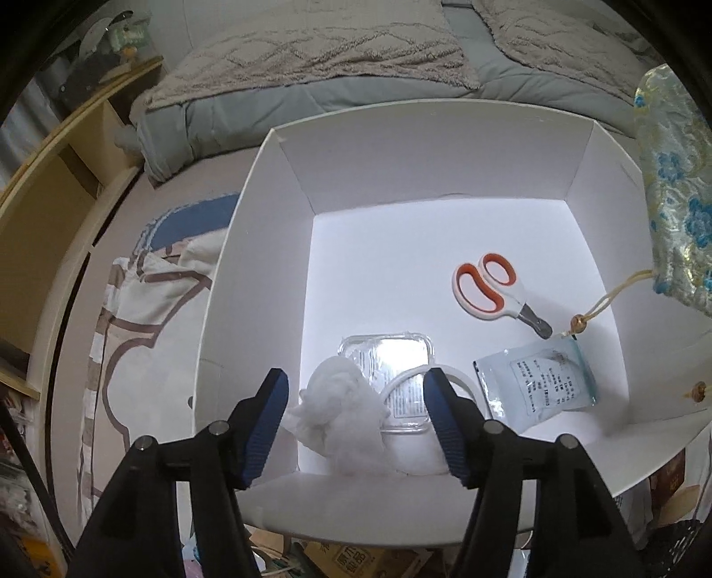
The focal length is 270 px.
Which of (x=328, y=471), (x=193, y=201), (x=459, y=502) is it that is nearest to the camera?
(x=459, y=502)

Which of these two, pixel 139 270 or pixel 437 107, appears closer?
pixel 437 107

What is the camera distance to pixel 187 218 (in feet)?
1.14

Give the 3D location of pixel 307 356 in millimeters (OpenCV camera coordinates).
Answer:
(-39, 44, 224)

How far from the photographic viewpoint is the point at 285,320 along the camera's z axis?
204mm

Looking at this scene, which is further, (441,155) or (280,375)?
(441,155)

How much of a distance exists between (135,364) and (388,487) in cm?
30.1

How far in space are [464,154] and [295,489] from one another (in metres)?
0.29

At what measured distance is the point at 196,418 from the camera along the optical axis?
0.10 meters

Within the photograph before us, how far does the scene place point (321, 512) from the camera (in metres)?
0.10

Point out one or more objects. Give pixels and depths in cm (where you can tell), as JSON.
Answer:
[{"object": "white box", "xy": [249, 285], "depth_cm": 16.0}, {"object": "pale sachet", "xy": [541, 378], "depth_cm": 15.8}, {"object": "crumpled white wad", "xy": [343, 414], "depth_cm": 16.1}, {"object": "clear plastic case", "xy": [392, 356]}, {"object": "floral brocade pouch", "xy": [677, 200]}]

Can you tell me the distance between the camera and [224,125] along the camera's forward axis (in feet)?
1.32

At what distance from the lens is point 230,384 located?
0.426 ft

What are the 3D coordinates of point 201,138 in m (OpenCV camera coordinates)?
(-0.306, -0.335, 0.412)

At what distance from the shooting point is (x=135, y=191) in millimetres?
489

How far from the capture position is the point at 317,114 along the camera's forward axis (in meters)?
0.41

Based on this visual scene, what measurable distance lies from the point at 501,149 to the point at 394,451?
10.74 inches

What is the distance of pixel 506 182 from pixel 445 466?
0.27m
